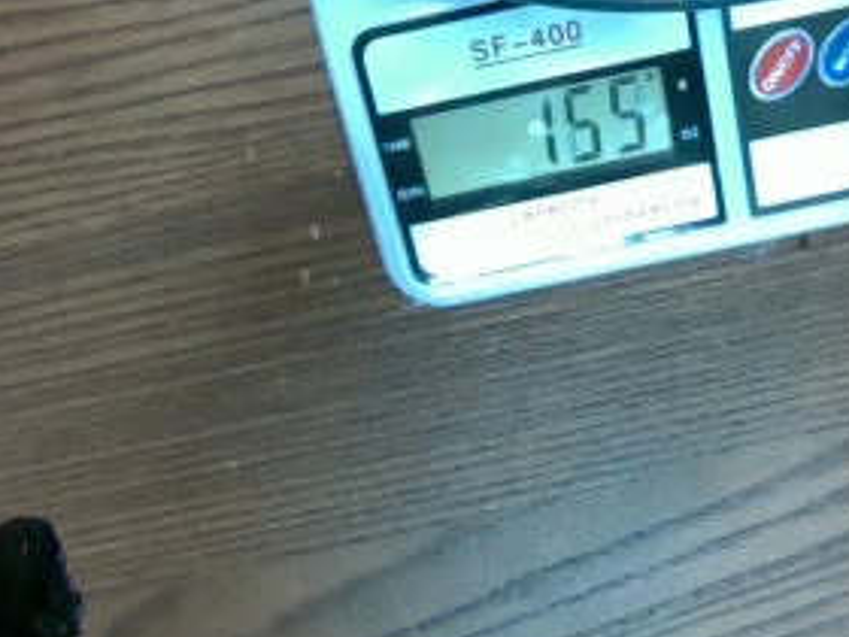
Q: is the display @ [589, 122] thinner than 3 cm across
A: yes
